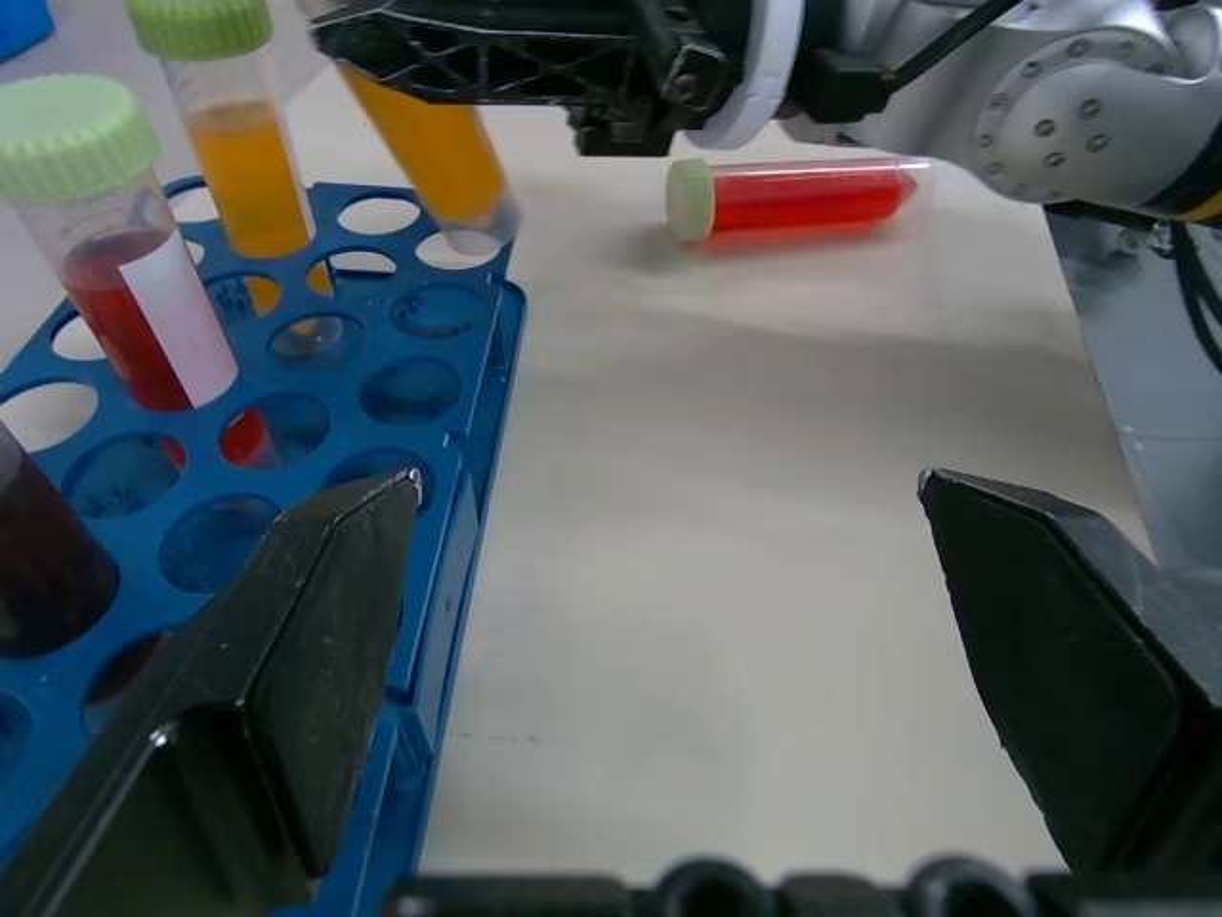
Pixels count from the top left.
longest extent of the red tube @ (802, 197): 107 millimetres.
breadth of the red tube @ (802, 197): 30 millimetres.
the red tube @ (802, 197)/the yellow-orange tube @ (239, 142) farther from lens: The red tube.
